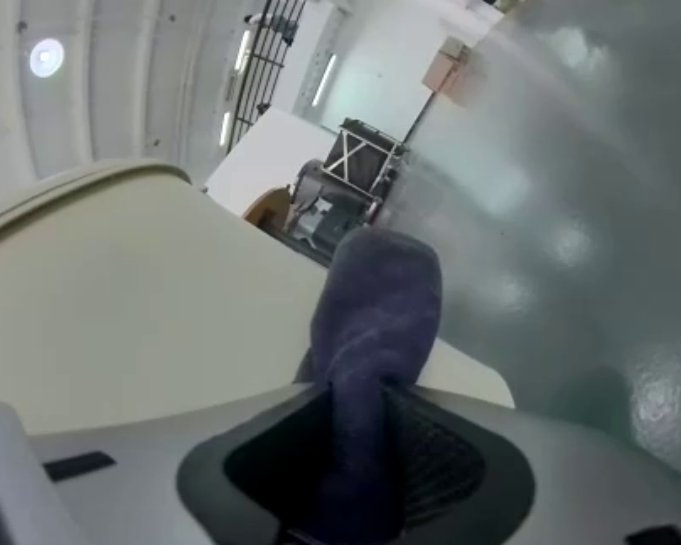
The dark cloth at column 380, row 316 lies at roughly 11.1 centimeters from the camera.
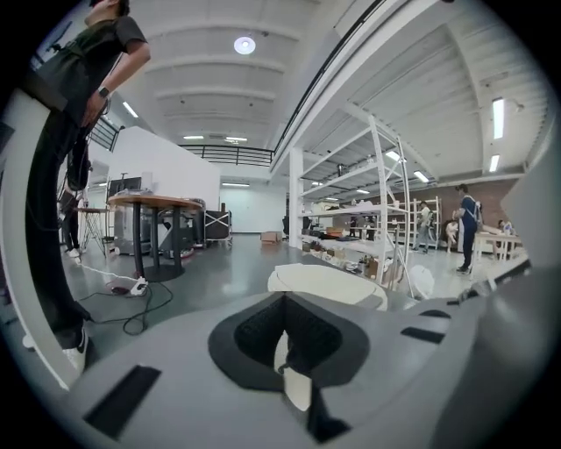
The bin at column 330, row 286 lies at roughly 26.9 centimeters from the camera.
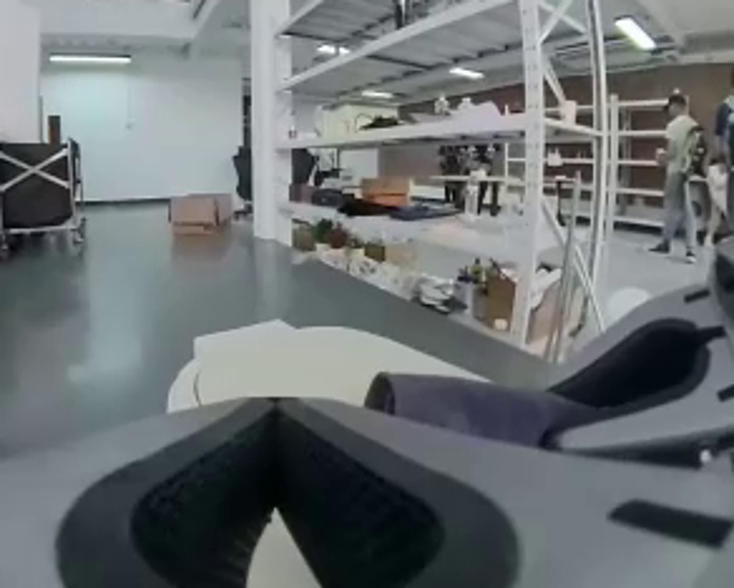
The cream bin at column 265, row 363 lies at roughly 31.8 centimeters from the camera.
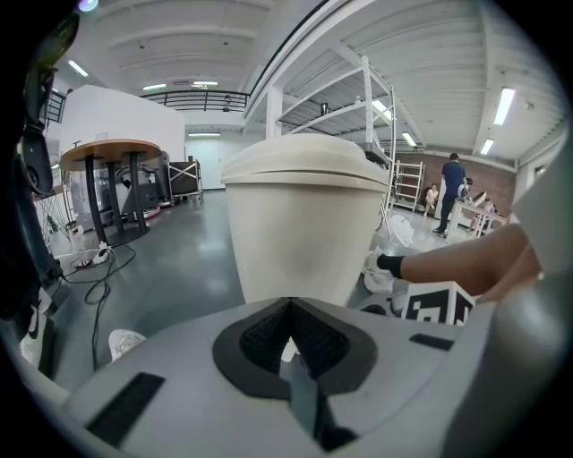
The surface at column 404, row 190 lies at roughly 464.6 centimeters from the camera.
